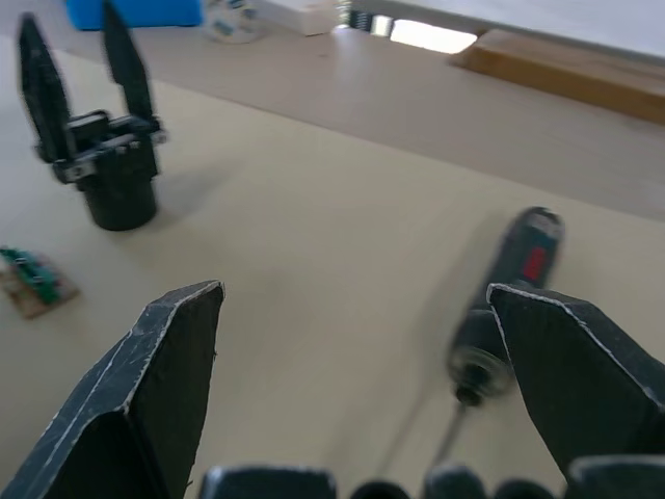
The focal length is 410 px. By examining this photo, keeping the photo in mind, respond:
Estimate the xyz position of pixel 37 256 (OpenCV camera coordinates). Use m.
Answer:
(-0.186, 0.005, 0.256)

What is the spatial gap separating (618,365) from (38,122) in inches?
11.12

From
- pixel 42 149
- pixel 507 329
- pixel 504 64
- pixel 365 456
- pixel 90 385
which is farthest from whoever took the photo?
pixel 504 64

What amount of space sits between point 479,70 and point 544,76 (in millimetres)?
79

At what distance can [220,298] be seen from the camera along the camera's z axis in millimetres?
102

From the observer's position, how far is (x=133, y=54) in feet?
0.83

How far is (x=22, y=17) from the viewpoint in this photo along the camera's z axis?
21.1 cm

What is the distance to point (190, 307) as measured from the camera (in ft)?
0.27

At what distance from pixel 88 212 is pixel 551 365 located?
309 millimetres

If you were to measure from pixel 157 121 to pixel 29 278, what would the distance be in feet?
0.42

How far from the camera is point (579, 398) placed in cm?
7.1

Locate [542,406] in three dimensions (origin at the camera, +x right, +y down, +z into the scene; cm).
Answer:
(4.2, 3.2, 8.1)

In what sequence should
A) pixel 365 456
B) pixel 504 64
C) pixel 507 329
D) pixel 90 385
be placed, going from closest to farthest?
pixel 90 385, pixel 507 329, pixel 365 456, pixel 504 64

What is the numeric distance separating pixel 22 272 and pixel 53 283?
21 mm

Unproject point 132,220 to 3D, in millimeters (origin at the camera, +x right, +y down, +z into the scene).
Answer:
(-138, -19, 282)

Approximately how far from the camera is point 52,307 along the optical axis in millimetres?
229

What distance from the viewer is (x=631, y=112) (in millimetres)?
467

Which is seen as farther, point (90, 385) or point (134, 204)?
point (134, 204)

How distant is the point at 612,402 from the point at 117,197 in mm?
283

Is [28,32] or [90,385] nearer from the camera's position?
[90,385]

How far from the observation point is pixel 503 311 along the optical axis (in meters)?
0.10

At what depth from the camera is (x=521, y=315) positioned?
3.59 inches
